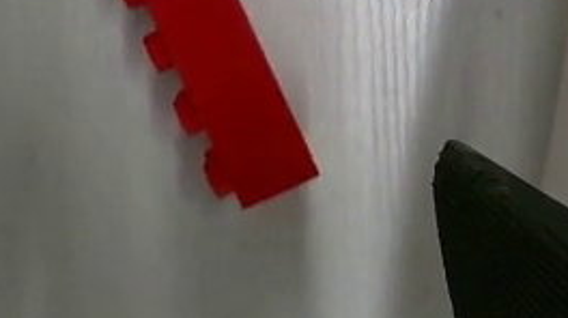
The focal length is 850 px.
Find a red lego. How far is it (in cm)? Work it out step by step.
Pixel: (211, 61)
Edge pixels: (178, 82), (260, 44)
Apparent size = √((260 - 178)² + (82 - 44)²) = 90 px
True size ≈ 2.0 cm
Distance from the camera = focal length × true size / apparent size = 850 × 2.0 / 90 = 18.9 cm
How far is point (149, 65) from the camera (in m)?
0.214
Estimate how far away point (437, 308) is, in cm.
21.9
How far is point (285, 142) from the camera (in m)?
0.185
